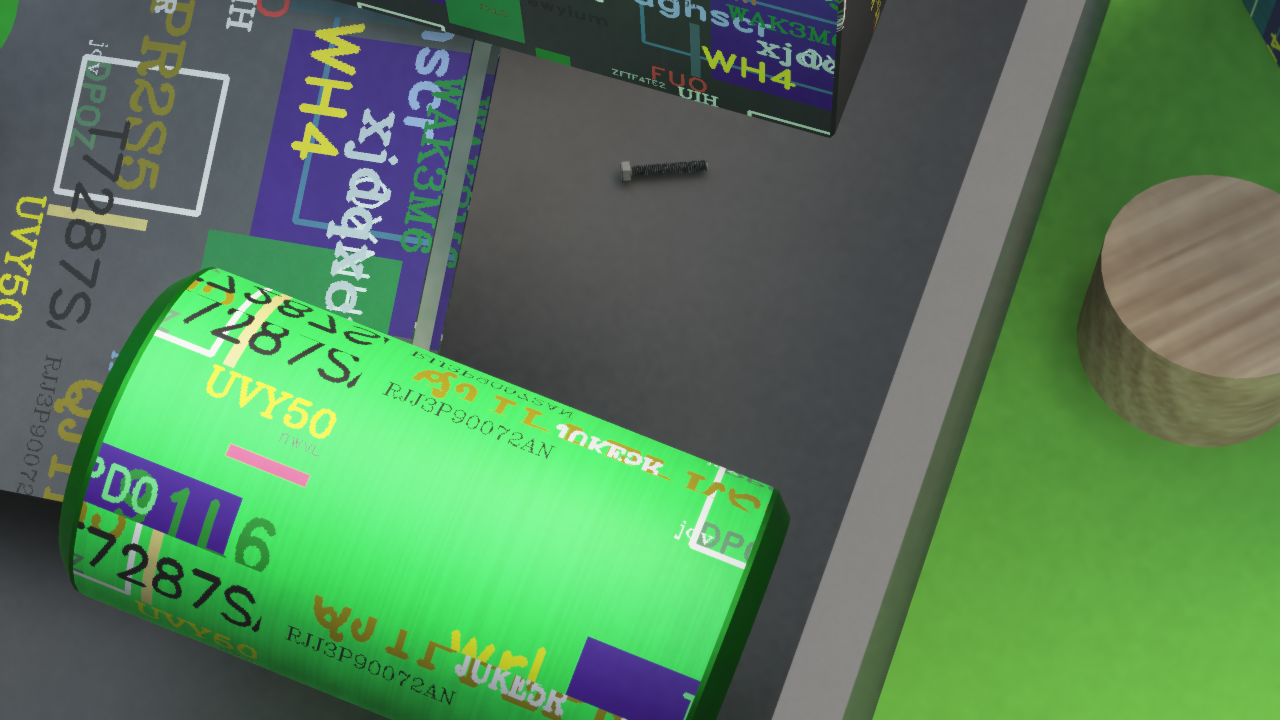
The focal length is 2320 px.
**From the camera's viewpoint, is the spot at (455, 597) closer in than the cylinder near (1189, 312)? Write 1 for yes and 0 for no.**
1

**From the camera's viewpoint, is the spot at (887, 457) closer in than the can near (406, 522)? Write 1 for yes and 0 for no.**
1

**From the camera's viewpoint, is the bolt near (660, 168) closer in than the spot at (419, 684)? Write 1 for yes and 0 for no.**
0

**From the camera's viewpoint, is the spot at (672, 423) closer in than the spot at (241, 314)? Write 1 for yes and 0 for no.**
0

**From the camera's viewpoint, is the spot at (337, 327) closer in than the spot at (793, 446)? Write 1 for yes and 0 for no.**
1

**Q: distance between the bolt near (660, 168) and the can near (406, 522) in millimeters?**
192mm

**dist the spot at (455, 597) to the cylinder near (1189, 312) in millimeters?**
About 205mm apart.

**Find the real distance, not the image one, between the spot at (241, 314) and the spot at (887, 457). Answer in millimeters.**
My estimate is 133mm.

